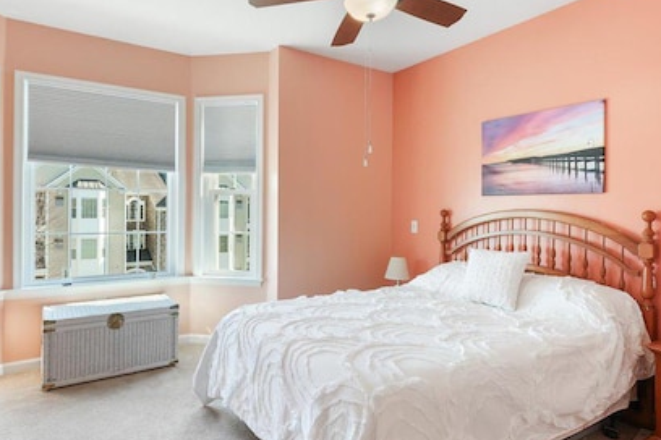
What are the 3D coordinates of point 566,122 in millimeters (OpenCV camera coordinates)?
(1741, -731, 3208)

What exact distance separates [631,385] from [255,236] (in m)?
3.12

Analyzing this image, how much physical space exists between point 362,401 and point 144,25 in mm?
3408

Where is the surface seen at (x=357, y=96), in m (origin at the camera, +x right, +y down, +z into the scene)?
(0.28, -1.32, 4.54)

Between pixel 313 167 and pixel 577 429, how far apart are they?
2.91 metres

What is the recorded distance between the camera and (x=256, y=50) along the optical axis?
4128mm

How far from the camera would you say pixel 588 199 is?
10.2 feet

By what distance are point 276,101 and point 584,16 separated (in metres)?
2.55

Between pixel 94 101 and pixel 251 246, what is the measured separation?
77.5 inches

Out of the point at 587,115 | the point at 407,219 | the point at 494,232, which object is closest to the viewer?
the point at 587,115

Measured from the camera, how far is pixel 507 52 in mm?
3591

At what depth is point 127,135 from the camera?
3.99 metres

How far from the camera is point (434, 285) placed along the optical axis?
3.54 m

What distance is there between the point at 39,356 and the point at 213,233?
5.82ft

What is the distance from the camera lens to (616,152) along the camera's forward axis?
9.70 feet

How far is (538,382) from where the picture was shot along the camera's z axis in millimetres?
2079

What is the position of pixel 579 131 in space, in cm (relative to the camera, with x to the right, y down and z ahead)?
(180, -64, 314)

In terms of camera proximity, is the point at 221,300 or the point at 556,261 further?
the point at 221,300

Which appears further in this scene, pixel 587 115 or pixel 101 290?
pixel 101 290

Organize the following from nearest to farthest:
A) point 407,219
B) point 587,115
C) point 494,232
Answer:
point 587,115 → point 494,232 → point 407,219

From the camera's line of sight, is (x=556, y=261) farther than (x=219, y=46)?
No

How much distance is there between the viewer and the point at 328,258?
4.38m

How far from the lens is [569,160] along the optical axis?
321 centimetres
